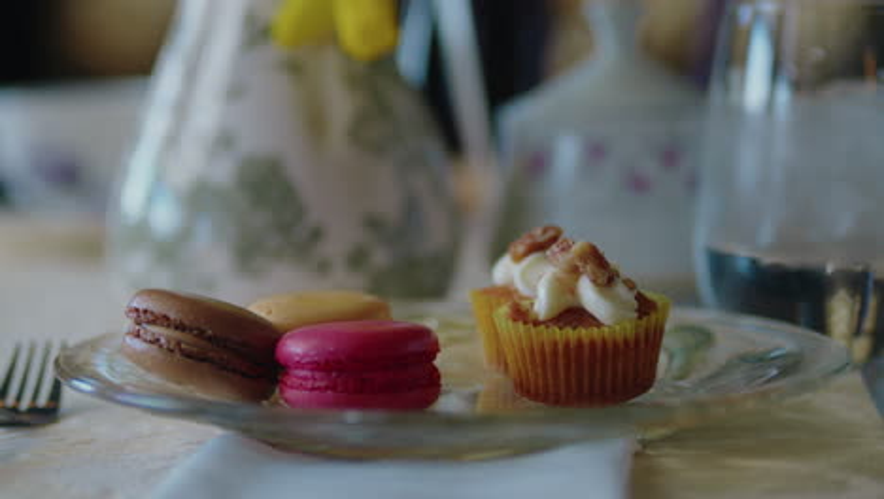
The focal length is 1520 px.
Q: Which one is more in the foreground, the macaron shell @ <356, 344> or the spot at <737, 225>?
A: the macaron shell @ <356, 344>
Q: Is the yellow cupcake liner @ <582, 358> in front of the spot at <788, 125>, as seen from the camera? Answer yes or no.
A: yes
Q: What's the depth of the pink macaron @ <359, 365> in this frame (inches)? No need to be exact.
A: 16 in
